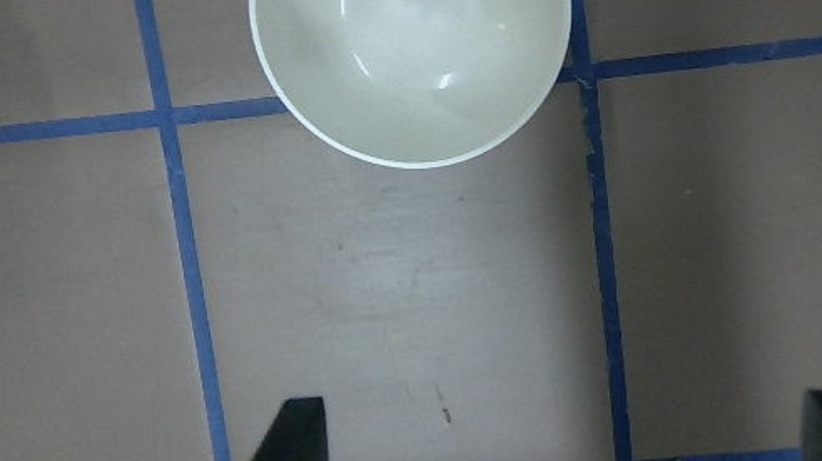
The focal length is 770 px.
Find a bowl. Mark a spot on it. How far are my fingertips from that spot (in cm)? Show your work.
Where the fingertips would meet: pixel (559, 409), depth ≈ 16.0 cm
Bowl: pixel (411, 10), depth ≈ 43.2 cm
Ahead = object depth - fingertip depth = 43.2 - 16.0 = 27.2 cm
Right of the fingertips ≈ -6.1 cm
Down from the fingertips ≈ -12.5 cm
Straight-line distance = sqrt(ahead^2 + right^2 + down^2) = sqrt(27.2^2 + (-6.1)^2 + (-12.5)^2) = 30.5 cm
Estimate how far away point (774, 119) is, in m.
0.437
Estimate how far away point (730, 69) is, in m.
0.434
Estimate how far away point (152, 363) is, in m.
0.463
